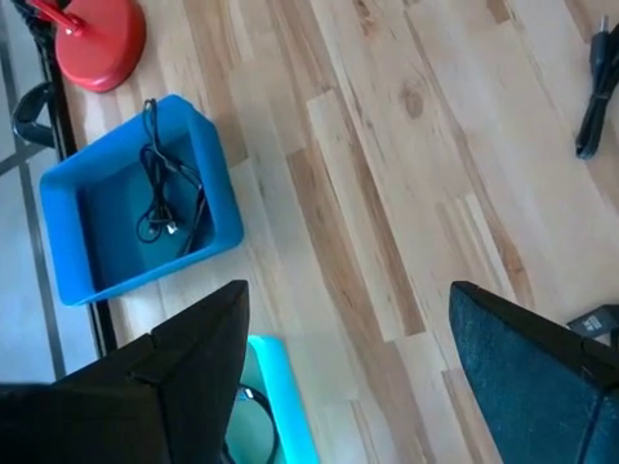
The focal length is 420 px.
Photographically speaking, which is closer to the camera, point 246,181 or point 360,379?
point 360,379

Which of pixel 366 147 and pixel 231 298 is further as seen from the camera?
pixel 366 147

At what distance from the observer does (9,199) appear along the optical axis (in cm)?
217.8

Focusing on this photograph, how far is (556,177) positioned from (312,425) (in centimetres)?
34.8

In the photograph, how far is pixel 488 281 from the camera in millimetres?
392

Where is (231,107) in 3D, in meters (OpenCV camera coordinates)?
(-0.099, -0.157, 0.529)

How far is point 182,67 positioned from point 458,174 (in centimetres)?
39.3

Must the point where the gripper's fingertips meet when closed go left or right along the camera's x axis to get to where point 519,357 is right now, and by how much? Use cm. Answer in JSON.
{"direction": "right", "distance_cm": 2.8}

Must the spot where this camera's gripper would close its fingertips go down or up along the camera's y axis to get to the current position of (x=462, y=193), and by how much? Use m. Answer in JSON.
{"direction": "up", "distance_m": 0.057}

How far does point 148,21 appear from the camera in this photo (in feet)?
1.973

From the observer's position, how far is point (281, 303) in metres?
0.475

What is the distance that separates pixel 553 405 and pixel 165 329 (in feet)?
0.224

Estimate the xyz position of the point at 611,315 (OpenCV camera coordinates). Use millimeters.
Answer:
(249, 69, 338)

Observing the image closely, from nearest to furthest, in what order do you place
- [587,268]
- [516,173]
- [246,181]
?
[587,268]
[516,173]
[246,181]

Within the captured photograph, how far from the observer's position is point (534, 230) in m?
0.380

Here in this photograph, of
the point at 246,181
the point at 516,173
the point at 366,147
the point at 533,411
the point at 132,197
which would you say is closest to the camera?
the point at 533,411

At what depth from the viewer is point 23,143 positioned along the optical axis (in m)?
2.175

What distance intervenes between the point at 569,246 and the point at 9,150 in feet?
8.679

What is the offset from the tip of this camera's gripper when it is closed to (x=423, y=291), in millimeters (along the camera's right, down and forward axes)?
(103, 40, 305)

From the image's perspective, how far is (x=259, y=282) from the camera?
489mm

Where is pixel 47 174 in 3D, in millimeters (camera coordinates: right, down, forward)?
(-350, -76, 556)

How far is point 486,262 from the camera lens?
39.4cm

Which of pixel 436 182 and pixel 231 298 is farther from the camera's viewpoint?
pixel 436 182

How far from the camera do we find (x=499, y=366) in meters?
0.083

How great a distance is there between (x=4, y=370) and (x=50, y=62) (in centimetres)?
202.5

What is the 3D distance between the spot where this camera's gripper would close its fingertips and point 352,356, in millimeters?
348

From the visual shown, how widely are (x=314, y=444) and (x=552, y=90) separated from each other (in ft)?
1.398
